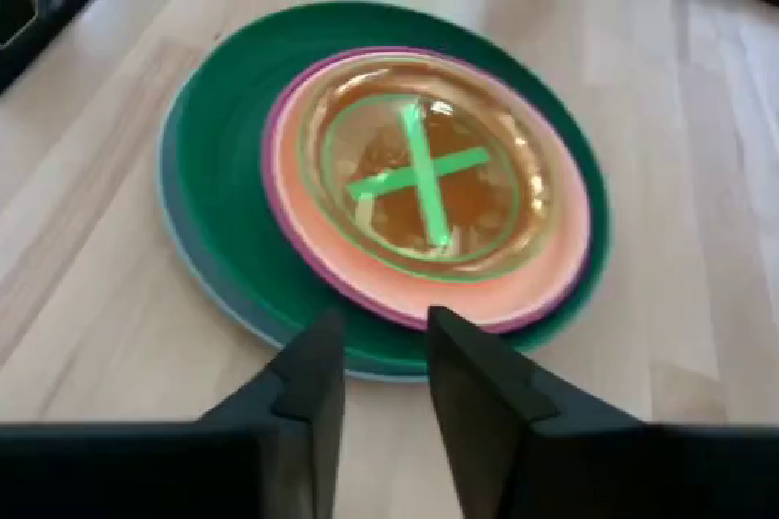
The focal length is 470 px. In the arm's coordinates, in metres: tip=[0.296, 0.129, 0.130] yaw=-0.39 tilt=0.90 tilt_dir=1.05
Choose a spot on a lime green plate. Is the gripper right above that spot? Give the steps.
Lime green plate: at (424, 180)
Going straight down, the gripper lands at: (314, 436)
Offset right in the image ≈ 0.056 m
Offset up in the image ≈ 0.135 m
Image right, in the arm's axes = (cos(yaw), sin(yaw)) = (cos(-0.39), sin(-0.39)) = (0.925, -0.380)
Image up, in the arm's axes = (-sin(yaw), cos(yaw)) = (0.380, 0.925)
Move = offset right × image right + offset up × image up = 0.056 × (0.925, -0.380) + 0.135 × (0.380, 0.925) = (0.103, 0.104) m
New position = tip + move = (0.296, 0.129) + (0.103, 0.104) = (0.399, 0.233) m
Length of the move = √(0.103² + 0.104²) = 0.146 m
Lined up (within 0.02 m)? 0.146 ≥ 0.02, so no
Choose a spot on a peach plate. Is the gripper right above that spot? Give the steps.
Peach plate: at (309, 238)
Going straight down, the gripper lands at: (314, 436)
Offset right in the image ≈ -0.010 m
Offset up in the image ≈ 0.081 m
Image right, in the arm's axes = (cos(yaw), sin(yaw)) = (cos(-0.39), sin(-0.39)) = (0.925, -0.380)
Image up, in the arm's axes = (-sin(yaw), cos(yaw)) = (0.380, 0.925)
Move = offset right × image right + offset up × image up = -0.010 × (0.925, -0.380) + 0.081 × (0.380, 0.925) = (0.022, 0.079) m
New position = tip + move = (0.296, 0.129) + (0.022, 0.079) = (0.318, 0.208) m
Length of the move = √(0.022² + 0.079²) = 0.082 m
Lined up (within 0.02 m)? 0.082 ≥ 0.02, so no
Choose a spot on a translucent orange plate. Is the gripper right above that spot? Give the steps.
Translucent orange plate: at (518, 166)
Going straight down, the gripper lands at: (314, 436)
Offset right in the image ≈ 0.114 m
Offset up in the image ≈ 0.149 m
Image right, in the arm's axes = (cos(yaw), sin(yaw)) = (cos(-0.39), sin(-0.39)) = (0.925, -0.380)
Image up, in the arm's axes = (-sin(yaw), cos(yaw)) = (0.380, 0.925)
Move = offset right × image right + offset up × image up = 0.114 × (0.925, -0.380) + 0.149 × (0.380, 0.925) = (0.162, 0.095) m
New position = tip + move = (0.296, 0.129) + (0.162, 0.095) = (0.458, 0.224) m
Length of the move = √(0.162² + 0.095²) = 0.188 m
Lined up (within 0.02 m)? 0.188 ≥ 0.02, so no
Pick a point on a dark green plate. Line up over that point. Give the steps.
Dark green plate: at (215, 137)
Going straight down, the gripper lands at: (314, 436)
Offset right in the image ≈ -0.063 m
Offset up in the image ≈ 0.147 m
Image right, in the arm's axes = (cos(yaw), sin(yaw)) = (cos(-0.39), sin(-0.39)) = (0.925, -0.380)
Image up, in the arm's axes = (-sin(yaw), cos(yaw)) = (0.380, 0.925)
Move = offset right × image right + offset up × image up = -0.063 × (0.925, -0.380) + 0.147 × (0.380, 0.925) = (-0.002, 0.160) m
New position = tip + move = (0.296, 0.129) + (-0.002, 0.160) = (0.294, 0.289) m
Length of the move = √((-0.002)² + 0.160²) = 0.160 m
Lined up already (within 0.02 m)? 0.160 ≥ 0.02, so no
